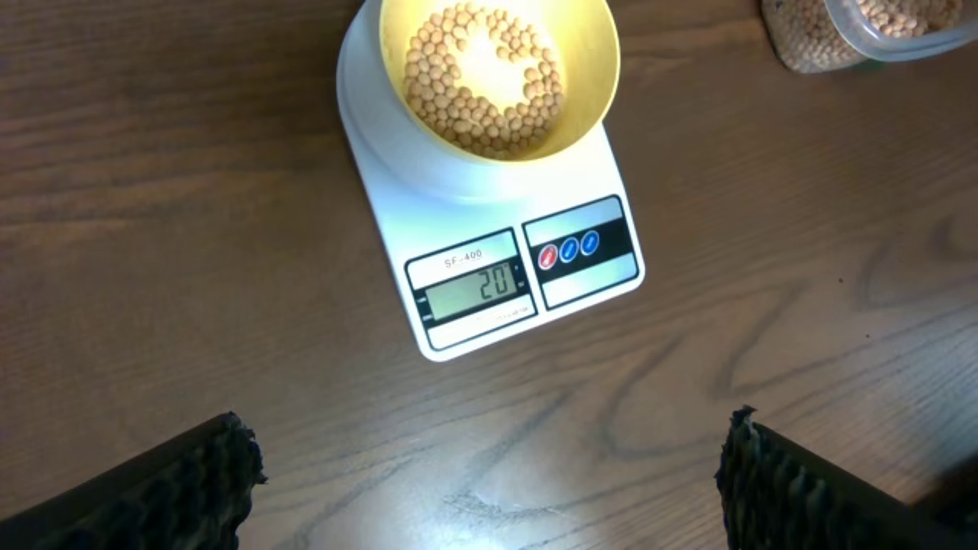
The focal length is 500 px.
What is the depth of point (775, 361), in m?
0.36
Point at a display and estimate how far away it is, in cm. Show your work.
Location: (477, 289)
Endpoints: (432, 304), (512, 276)
Size in pixels = sqrt((512 - 432)**2 + (304 - 276)**2) = 85 px
Physical size ~ 5.0 cm
Distance from the camera = focal length * physical size / size in pixels = 500 * 5.0 / 85 = 29.4 cm
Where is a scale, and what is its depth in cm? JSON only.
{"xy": [511, 257], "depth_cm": 29.5}
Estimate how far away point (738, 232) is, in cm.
35.6
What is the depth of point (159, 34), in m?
0.28
